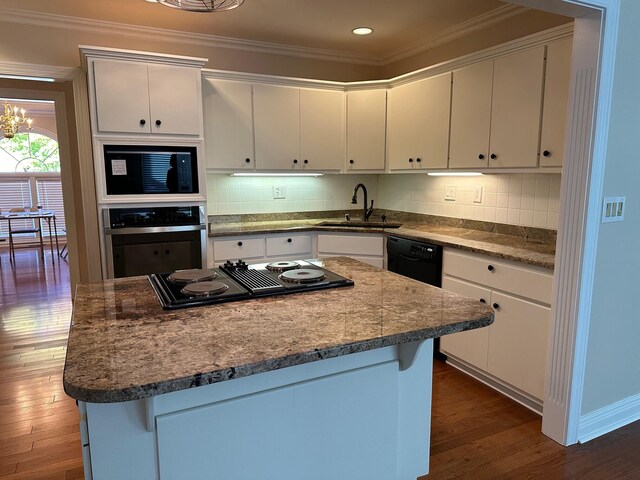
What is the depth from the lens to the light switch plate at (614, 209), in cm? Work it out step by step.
Edges: (613, 197), (613, 222)
Physical size parallel to the image plane: about 12.3 cm
Apparent size = 222 - 197 = 25 px
Focal length: about 430 px
Distance = focal length * physical size / apparent size = 430 * 12.3 / 25 = 211.6 cm
